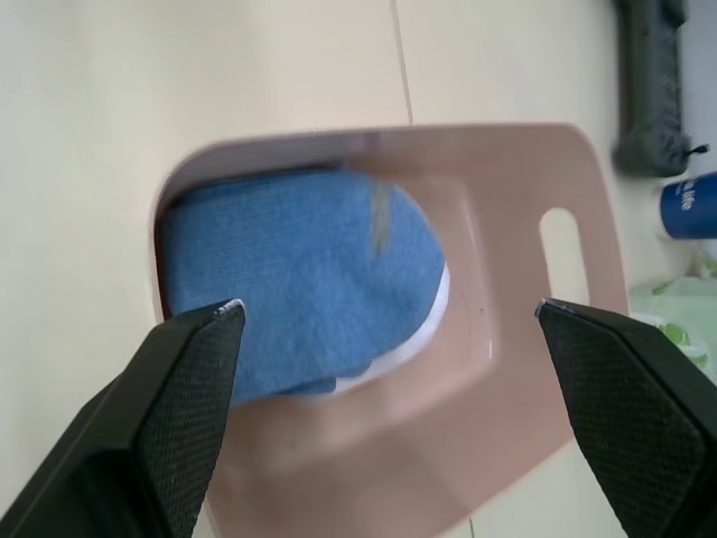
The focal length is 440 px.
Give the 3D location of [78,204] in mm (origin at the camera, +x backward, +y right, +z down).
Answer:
(-186, -120, -26)

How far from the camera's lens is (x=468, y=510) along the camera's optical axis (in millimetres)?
189

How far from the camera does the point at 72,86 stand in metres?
0.188

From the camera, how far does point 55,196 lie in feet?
0.599

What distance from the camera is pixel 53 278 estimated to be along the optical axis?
0.180m

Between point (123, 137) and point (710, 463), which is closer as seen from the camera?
point (710, 463)

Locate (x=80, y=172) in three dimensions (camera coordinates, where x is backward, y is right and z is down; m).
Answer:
(-0.188, -0.120, -0.041)

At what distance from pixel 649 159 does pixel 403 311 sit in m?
0.335

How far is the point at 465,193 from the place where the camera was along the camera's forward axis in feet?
0.992

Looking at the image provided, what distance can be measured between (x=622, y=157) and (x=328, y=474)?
39.0 centimetres

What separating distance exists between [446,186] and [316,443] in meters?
0.181

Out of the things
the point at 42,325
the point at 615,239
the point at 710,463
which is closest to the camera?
the point at 710,463

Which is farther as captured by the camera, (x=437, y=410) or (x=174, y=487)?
(x=437, y=410)

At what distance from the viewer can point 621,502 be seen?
7.2 cm

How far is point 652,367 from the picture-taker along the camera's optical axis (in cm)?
6.6

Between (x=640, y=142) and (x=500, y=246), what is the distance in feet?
0.706

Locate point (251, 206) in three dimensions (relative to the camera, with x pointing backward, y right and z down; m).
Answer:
(-0.184, -0.045, -0.025)

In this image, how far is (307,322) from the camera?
182 mm

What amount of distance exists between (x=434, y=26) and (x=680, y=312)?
29.4cm

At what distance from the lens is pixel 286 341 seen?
0.580 ft

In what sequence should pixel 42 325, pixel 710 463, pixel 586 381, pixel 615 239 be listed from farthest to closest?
pixel 615 239 > pixel 42 325 > pixel 586 381 > pixel 710 463

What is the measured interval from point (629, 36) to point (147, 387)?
20.70 inches

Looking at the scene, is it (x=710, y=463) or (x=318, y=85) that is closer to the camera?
(x=710, y=463)
